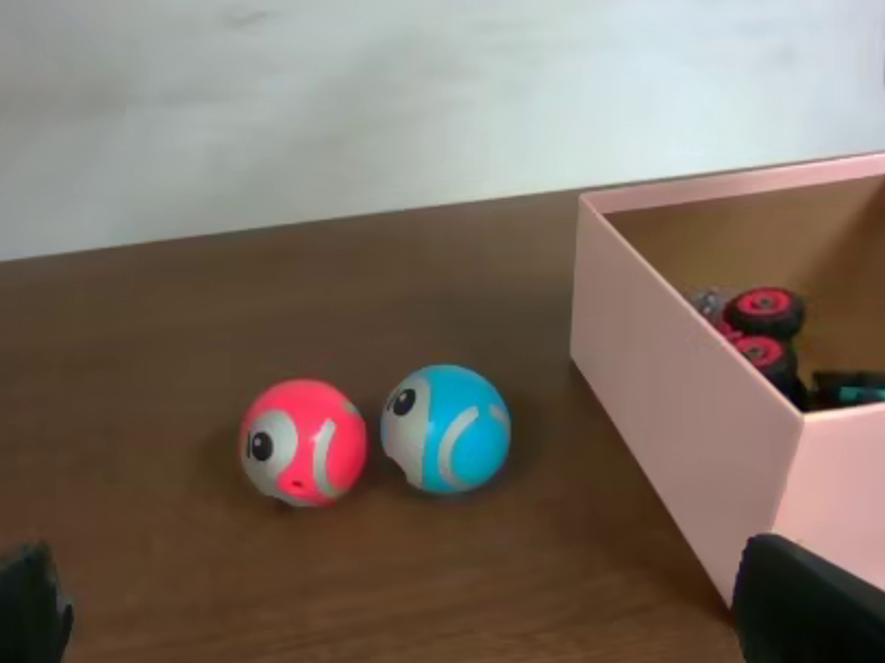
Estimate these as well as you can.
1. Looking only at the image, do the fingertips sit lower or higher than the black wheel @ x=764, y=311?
Lower.
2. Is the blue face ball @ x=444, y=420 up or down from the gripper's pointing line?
Down.
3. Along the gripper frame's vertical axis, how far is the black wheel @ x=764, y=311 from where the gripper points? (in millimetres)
Down 65 millimeters.
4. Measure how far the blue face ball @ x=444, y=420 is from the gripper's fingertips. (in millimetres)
206 millimeters.
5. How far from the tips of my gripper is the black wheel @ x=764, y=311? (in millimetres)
290 millimeters.
